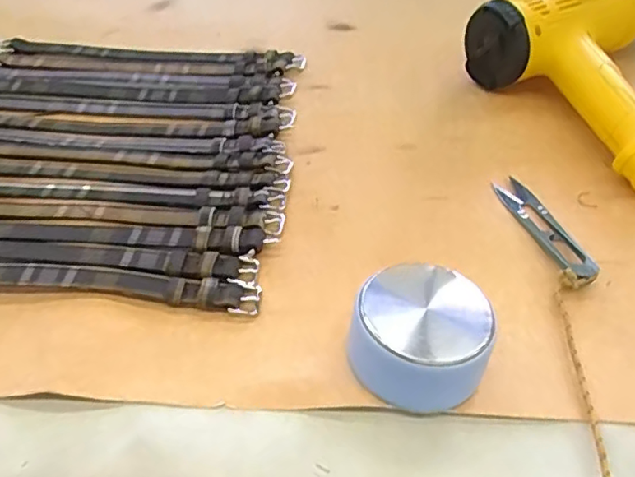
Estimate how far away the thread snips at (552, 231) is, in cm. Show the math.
Endpoints: (509, 178), (594, 280)
True size ~ 8.7 cm
Size in pixels = sqrt((594 - 509)**2 + (280 - 178)**2) = 133 px
Focal length ~ 560 px
Depth = focal length * true size / size in pixels = 560 * 8.7 / 133 = 36.6 cm
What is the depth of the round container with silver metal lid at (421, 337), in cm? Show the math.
Endpoints: (421, 263), (421, 413)
True size ~ 7.9 cm
Size in pixels = 413 - 263 = 150 px
Depth = focal length * true size / size in pixels = 560 * 7.9 / 150 = 29.5 cm
